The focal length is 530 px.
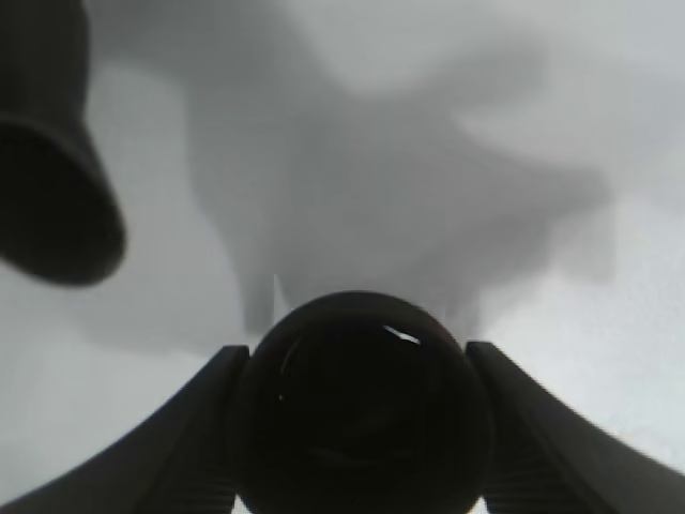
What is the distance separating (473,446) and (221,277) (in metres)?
0.080

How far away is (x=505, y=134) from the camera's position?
0.128m

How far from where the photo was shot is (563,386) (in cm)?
14.5

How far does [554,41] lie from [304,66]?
2.24 inches

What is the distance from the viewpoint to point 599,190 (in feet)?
0.427

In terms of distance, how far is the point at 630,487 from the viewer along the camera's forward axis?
0.065m

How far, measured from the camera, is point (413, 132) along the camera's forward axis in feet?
0.426

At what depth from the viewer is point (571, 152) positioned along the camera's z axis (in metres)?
0.127

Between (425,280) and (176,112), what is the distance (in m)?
0.076

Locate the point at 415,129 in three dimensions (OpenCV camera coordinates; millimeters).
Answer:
(18, -27, 130)

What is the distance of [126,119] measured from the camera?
0.134 metres

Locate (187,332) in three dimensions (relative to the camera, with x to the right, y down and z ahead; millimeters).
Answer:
(-43, 26, 147)

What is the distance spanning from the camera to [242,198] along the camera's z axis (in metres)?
0.137

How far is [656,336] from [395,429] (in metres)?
0.074

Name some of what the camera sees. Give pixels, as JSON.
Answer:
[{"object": "kettle", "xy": [48, 193]}, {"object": "teacup", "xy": [359, 402]}]
